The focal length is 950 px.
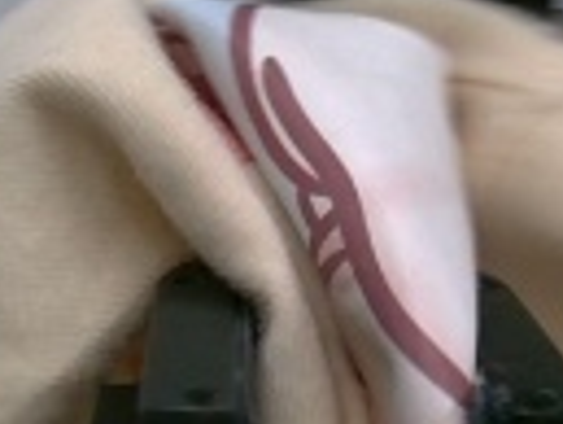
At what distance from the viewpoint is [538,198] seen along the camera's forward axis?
4.35 inches

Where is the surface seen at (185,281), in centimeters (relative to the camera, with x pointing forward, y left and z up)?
(9.7, 1.0, -0.7)

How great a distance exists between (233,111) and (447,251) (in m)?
0.025

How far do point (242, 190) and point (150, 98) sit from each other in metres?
0.013

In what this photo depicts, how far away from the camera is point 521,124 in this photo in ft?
0.381

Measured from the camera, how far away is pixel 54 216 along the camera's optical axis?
0.097 metres

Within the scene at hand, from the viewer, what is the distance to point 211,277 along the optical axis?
0.322 feet

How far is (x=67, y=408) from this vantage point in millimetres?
99

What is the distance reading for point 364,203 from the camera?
0.295 feet

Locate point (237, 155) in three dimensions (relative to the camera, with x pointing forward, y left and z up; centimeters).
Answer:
(9.5, 0.4, 0.5)

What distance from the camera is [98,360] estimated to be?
0.320 ft

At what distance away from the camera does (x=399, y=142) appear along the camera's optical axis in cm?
9.5

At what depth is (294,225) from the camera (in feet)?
0.307

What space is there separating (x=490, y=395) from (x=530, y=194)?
0.122ft

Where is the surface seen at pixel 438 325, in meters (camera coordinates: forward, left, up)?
(0.086, -0.014, -0.010)
